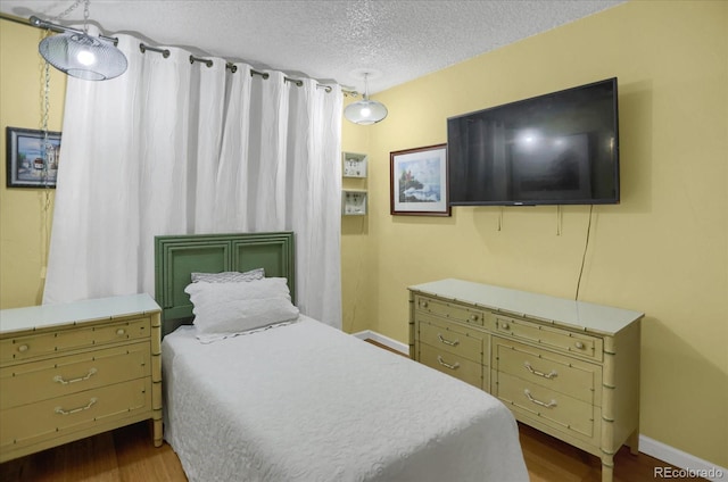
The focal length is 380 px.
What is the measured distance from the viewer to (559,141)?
7.70 ft

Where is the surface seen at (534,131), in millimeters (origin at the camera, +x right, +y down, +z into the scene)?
(1086, -701, 2459)

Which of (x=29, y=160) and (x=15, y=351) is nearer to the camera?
(x=15, y=351)

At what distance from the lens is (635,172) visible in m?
2.23

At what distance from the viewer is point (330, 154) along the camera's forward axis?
354 centimetres

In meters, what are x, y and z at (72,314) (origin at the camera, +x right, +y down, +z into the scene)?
(-1.61, 0.41, 2.12)

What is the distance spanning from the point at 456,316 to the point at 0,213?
9.33ft

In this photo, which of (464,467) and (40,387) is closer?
(464,467)

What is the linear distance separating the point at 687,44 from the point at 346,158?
2.60 meters

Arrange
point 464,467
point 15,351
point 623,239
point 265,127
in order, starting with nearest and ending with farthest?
point 464,467
point 15,351
point 623,239
point 265,127

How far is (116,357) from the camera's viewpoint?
2150 mm

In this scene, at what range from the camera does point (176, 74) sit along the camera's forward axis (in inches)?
107

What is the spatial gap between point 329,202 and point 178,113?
1405 millimetres

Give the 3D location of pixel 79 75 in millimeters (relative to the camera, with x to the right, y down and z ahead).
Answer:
(-1498, -870, 2023)

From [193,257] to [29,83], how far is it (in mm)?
1411

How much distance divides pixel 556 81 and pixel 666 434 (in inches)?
87.5

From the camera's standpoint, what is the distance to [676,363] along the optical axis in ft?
6.93

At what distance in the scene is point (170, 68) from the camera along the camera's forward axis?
269cm

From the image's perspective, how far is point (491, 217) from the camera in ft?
9.73

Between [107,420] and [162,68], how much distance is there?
225 centimetres

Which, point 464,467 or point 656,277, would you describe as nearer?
point 464,467

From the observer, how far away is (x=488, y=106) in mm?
2951

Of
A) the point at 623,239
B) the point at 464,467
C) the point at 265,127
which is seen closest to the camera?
the point at 464,467
